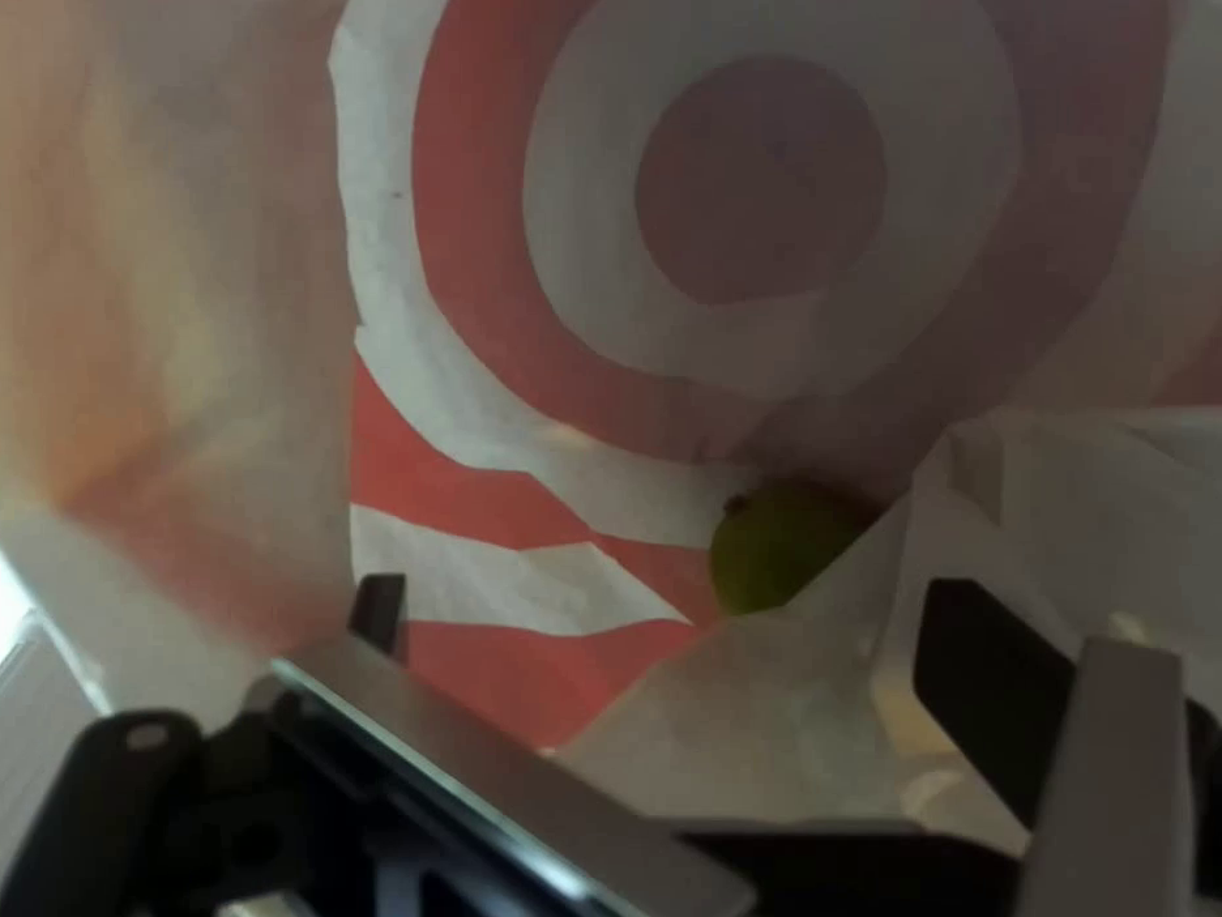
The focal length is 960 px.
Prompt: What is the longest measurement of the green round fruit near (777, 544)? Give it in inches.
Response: About 1.4 inches, I think.

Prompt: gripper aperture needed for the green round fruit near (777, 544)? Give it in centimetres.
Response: The green round fruit near (777, 544): about 2.5 centimetres.

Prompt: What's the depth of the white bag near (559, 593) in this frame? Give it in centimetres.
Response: Around 25.7 centimetres.

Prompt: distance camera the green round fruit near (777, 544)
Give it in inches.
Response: 8.5 inches, roughly.

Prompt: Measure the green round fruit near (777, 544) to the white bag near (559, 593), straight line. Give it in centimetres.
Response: approx 6.4 centimetres

